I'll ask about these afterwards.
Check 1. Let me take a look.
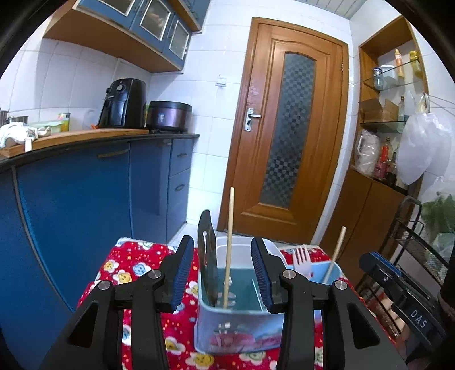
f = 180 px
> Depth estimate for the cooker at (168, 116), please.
Approx. 1003 millimetres.
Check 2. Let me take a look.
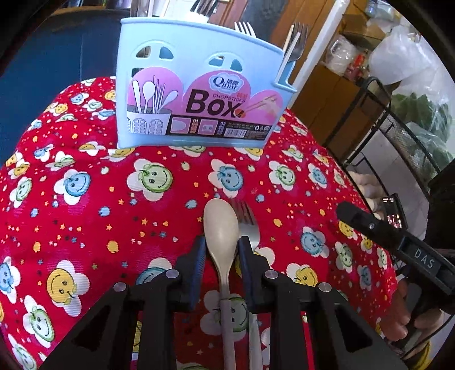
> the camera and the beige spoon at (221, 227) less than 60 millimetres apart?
No.
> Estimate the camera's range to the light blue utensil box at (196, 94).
Approx. 135 millimetres.
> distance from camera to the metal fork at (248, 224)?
Approx. 138 millimetres.
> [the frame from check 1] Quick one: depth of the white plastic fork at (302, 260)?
Approx. 200 millimetres.
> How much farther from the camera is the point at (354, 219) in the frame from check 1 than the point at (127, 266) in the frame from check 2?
777 millimetres.
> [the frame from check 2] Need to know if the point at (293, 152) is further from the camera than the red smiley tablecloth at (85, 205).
Yes.
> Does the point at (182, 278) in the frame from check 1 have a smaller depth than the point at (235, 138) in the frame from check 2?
Yes.
